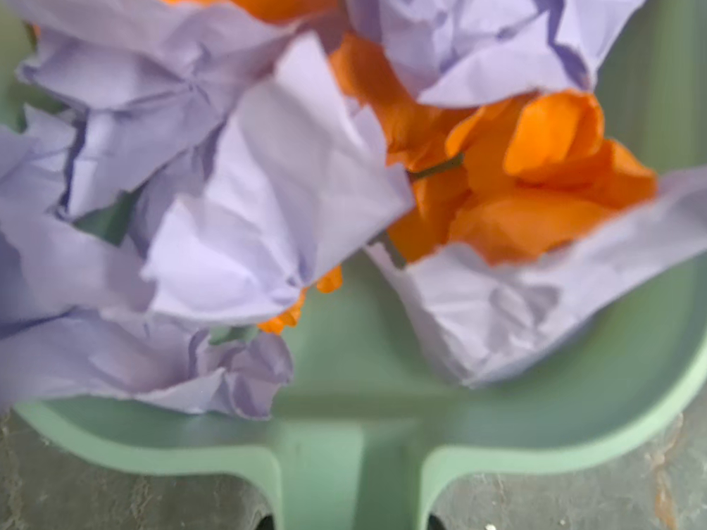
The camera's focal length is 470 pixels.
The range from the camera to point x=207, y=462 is eight centimetres.
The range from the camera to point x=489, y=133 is eight centimetres.
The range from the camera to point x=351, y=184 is seven centimetres.
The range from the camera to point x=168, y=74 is eight centimetres.
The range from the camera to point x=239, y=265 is eight centimetres.
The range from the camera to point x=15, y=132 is eight centimetres.
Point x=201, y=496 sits fourteen centimetres from the camera.
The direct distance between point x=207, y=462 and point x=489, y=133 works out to seven centimetres.
